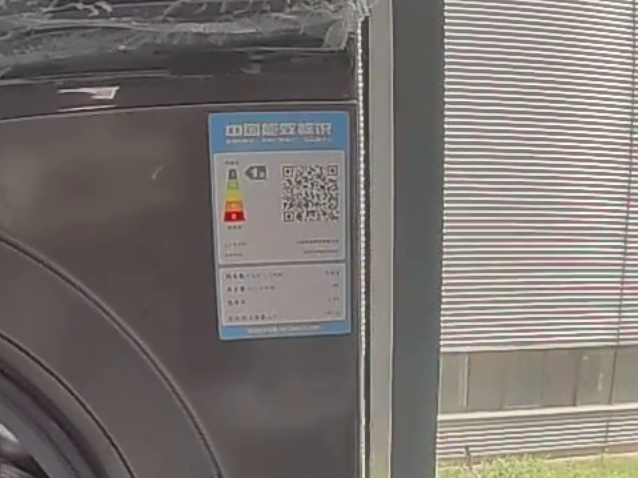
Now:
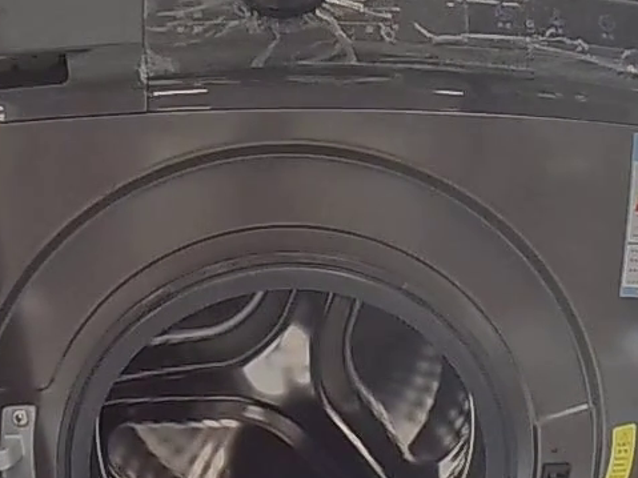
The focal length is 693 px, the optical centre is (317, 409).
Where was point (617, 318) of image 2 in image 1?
[217, 370]
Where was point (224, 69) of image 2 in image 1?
out of view
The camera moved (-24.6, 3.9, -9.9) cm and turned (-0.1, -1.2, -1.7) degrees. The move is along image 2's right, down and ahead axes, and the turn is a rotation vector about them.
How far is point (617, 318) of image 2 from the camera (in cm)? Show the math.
Same point in image 1: (217, 370)
Lens distortion: too large to triangulate
Depth by eye ≈ 45.3 cm
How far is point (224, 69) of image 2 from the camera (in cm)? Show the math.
Same point in image 1: out of view, so can't triangulate
Depth by eye ≈ 37.6 cm
